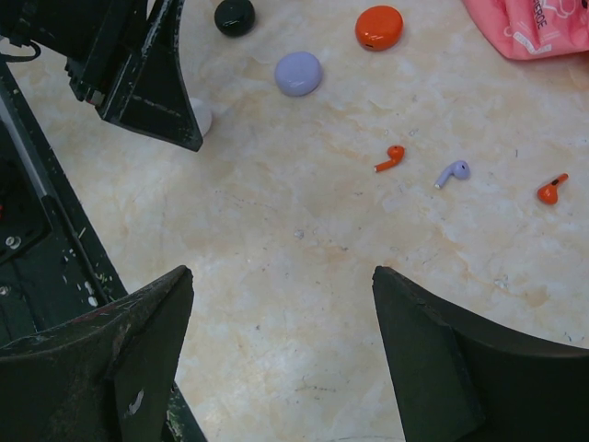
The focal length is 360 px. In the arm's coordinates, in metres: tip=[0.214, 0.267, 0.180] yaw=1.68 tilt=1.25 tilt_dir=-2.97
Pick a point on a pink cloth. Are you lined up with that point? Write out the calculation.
Pink cloth: at (526, 29)
Where the gripper would land if lowered vertically: (322, 320)
Offset right in the image ≈ 0.196 m
Offset up in the image ≈ 0.247 m
Image right, in the arm's axes = (cos(yaw), sin(yaw)) = (cos(1.68), sin(1.68)) = (-0.109, 0.994)
Image up, in the arm's axes = (-sin(yaw), cos(yaw)) = (-0.994, -0.109)
Move = offset right × image right + offset up × image up = 0.196 × (-0.109, 0.994) + 0.247 × (-0.994, -0.109) = (-0.267, 0.168) m
Target = tip + move = (0.214, 0.267) + (-0.267, 0.168) = (-0.053, 0.435) m
Distance to move = √((-0.267)² + 0.168²) = 0.315 m
Lined up (within 0.02 m)? 0.315 ≥ 0.02, so no
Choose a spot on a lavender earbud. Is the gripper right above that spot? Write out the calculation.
Lavender earbud: at (458, 169)
Where the gripper would land if lowered vertically: (322, 320)
Offset right in the image ≈ 0.123 m
Offset up in the image ≈ 0.123 m
Image right, in the arm's axes = (cos(yaw), sin(yaw)) = (cos(1.68), sin(1.68)) = (-0.109, 0.994)
Image up, in the arm's axes = (-sin(yaw), cos(yaw)) = (-0.994, -0.109)
Move = offset right × image right + offset up × image up = 0.123 × (-0.109, 0.994) + 0.123 × (-0.994, -0.109) = (-0.136, 0.109) m
Target = tip + move = (0.214, 0.267) + (-0.136, 0.109) = (0.078, 0.376) m
Distance to move = √((-0.136)² + 0.109²) = 0.174 m
Lined up (within 0.02 m)? 0.174 ≥ 0.02, so no
